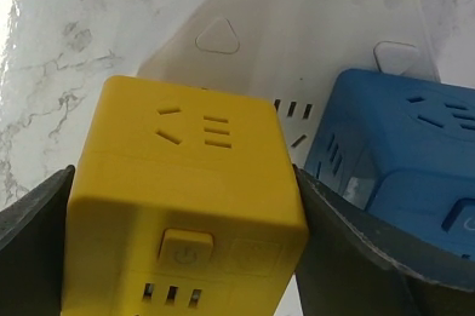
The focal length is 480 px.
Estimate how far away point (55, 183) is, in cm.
13.2
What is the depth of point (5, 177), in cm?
23.4
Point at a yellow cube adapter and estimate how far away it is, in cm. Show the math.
Location: (187, 229)
Opposite edges: (68, 205), (306, 232)
Apparent size = sqrt((306 - 68)**2 + (232 - 205)**2) = 240 px
Actual size ~ 5.9 cm
Depth = focal length * actual size / apparent size = 480 * 5.9 / 240 = 11.8 cm
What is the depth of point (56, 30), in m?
0.210
